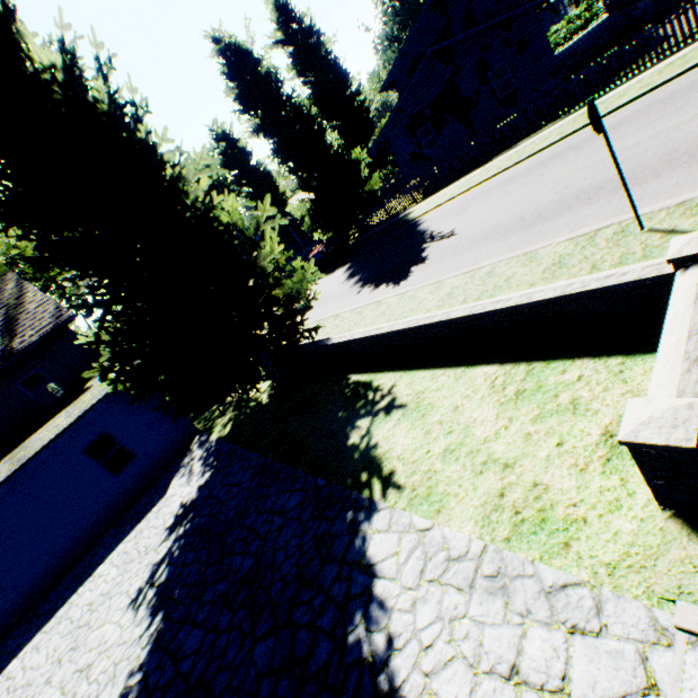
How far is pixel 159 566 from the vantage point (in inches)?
316

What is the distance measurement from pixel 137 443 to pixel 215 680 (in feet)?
35.4

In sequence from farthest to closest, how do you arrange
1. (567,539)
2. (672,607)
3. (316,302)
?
(316,302)
(567,539)
(672,607)

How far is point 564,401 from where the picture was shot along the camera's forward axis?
4646 mm

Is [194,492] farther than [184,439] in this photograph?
No

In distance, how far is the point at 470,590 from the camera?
11.8 feet

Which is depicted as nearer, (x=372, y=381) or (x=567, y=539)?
(x=567, y=539)

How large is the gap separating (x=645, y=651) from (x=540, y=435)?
86.6 inches

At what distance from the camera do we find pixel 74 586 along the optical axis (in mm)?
10227

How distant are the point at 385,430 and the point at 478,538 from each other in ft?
9.28

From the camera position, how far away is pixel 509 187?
44.3ft

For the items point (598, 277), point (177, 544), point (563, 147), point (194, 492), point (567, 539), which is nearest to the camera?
point (567, 539)

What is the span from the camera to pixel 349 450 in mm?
6852

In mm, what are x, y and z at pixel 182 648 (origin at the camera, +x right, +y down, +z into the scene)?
(-2591, 4657, 5536)

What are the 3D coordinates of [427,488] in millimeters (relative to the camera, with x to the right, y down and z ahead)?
(1077, 1921, 4943)

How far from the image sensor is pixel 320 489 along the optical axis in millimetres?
6448

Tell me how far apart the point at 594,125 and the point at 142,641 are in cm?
1134

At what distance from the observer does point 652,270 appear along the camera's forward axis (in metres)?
4.28

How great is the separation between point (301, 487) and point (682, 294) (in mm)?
6233

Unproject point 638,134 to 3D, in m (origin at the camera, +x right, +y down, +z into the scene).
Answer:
(7.69, -5.68, 9.71)

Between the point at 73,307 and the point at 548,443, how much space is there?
10.2 metres

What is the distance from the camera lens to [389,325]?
8085 millimetres

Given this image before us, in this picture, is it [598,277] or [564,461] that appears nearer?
[564,461]
